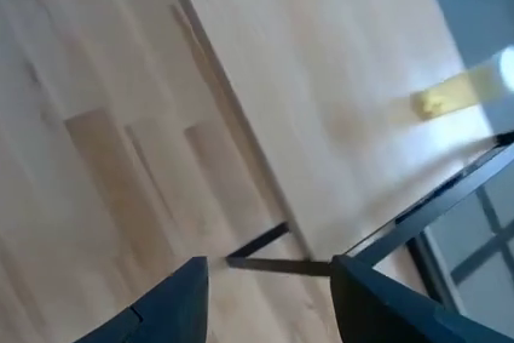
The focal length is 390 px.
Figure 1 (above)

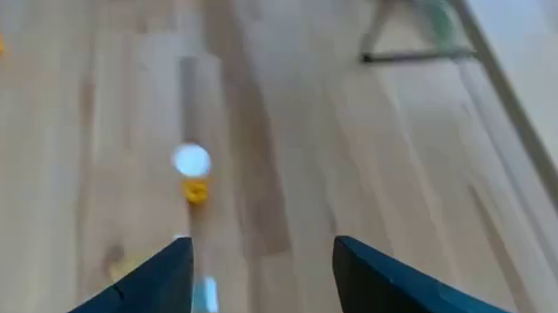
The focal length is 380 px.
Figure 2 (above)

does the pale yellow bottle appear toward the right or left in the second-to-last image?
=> right
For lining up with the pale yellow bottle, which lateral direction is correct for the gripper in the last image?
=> left
